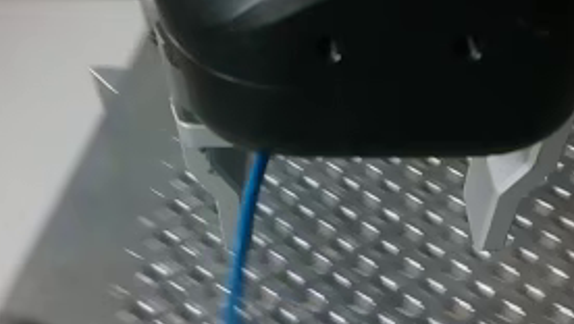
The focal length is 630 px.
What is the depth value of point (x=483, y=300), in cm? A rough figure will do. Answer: Roughly 26 cm.
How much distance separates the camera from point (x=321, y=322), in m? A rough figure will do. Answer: 0.25 m.
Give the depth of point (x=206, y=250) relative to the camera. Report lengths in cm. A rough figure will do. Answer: 28 cm, roughly.
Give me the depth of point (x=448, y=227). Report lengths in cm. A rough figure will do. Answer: About 28 cm from the camera.
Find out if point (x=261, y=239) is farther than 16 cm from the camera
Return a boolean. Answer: true
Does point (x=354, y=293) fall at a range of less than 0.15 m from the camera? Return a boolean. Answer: false
